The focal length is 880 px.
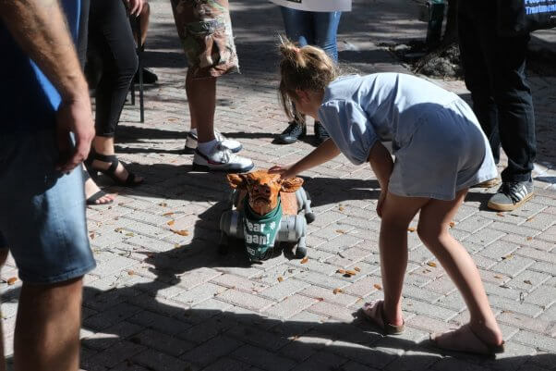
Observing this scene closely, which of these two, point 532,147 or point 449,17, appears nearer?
point 532,147

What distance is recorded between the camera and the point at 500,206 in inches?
214

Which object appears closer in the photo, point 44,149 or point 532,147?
point 44,149

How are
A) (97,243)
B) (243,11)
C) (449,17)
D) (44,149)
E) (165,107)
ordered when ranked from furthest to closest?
(243,11)
(449,17)
(165,107)
(97,243)
(44,149)

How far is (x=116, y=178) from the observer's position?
5715mm

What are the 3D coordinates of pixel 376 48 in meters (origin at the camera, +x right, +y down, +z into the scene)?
(1.14, -1.58, 10.19)

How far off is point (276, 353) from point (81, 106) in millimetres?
1632

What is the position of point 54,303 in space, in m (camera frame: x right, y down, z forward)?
(-0.68, 0.36, 2.70)

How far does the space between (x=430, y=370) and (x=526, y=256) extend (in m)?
1.42

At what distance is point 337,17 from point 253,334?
3.30 metres

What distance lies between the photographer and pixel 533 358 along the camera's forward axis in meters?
3.73

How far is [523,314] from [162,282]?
1.76m

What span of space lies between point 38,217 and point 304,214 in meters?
2.70

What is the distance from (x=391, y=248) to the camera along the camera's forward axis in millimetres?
3760

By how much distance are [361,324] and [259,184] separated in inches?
36.9

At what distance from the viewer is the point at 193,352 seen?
375 centimetres

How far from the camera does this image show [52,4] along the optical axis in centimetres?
246

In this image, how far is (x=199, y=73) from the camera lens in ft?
19.5

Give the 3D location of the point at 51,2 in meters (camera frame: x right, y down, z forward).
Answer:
(-0.63, -0.51, 2.45)

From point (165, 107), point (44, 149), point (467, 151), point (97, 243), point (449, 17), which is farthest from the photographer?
point (449, 17)

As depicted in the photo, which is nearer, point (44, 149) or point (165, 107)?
point (44, 149)

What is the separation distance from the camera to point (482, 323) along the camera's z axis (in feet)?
12.2

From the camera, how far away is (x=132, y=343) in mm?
3818
